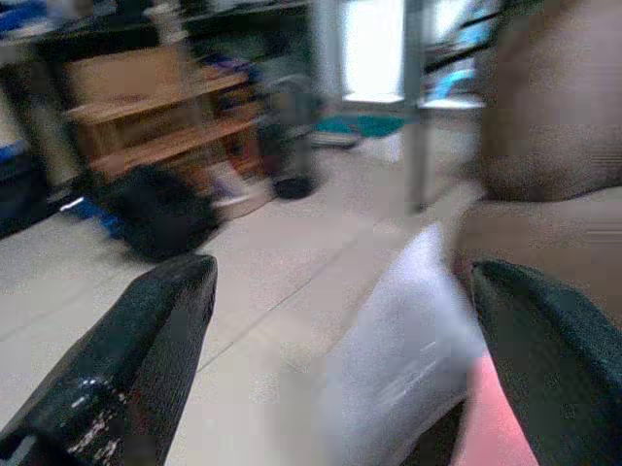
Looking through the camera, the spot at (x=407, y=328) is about 0.515 m away.
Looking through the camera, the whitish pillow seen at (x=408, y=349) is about 0.508 m away.
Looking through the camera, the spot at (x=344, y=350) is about 0.625 m away.
